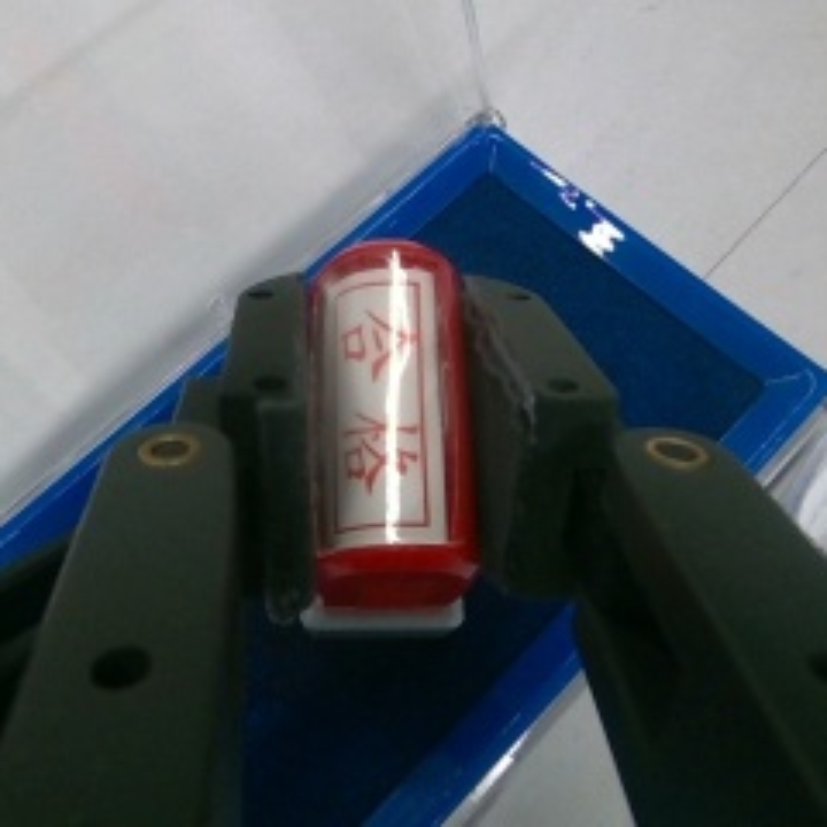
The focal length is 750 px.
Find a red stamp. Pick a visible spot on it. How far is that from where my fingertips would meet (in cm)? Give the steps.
Where the fingertips would meet: pixel (364, 381), depth ≈ 10.8 cm
Red stamp: pixel (387, 422), depth ≈ 9.9 cm
Forward = object depth - fingertip depth = 9.9 - 10.8 = -0.9 cm
Right of the fingertips ≈ 0.3 cm
Down from the fingertips ≈ 0.6 cm
Total distance = sqrt(forward^2 + right^2 + down^2) = sqrt((-0.9)^2 + 0.3^2 + 0.6^2) = 1.1 cm
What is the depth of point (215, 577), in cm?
6.2
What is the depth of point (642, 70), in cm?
17.5
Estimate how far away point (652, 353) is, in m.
0.134
